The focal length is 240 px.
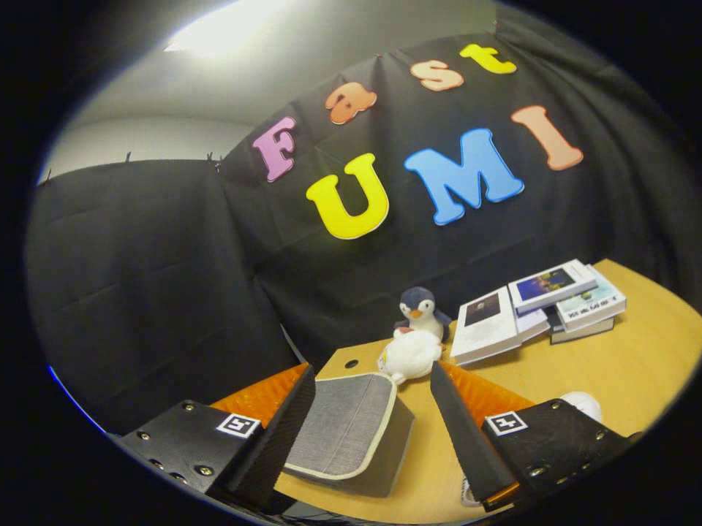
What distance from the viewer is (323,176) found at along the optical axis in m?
0.93

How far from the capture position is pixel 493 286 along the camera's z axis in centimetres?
74.5

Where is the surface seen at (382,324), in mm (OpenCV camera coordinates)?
(130, 298, 985)

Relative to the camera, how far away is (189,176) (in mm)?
951

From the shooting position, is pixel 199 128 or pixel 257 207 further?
pixel 199 128

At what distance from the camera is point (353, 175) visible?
2.851ft

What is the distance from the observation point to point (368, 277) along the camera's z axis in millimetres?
956

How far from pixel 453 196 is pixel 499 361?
60.2cm

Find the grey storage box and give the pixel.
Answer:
[348, 439]

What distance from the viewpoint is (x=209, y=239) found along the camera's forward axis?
3.238ft

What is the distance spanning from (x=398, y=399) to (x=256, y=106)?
2.90m

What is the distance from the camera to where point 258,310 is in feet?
3.61

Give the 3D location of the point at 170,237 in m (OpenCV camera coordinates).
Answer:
(-0.772, -0.134, 0.805)

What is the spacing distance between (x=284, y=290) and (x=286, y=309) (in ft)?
0.36

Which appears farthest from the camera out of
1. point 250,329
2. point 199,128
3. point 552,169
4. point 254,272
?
point 199,128

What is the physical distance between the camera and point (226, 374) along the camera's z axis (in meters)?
0.80

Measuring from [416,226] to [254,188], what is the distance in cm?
82.9

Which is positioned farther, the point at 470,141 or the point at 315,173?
the point at 315,173
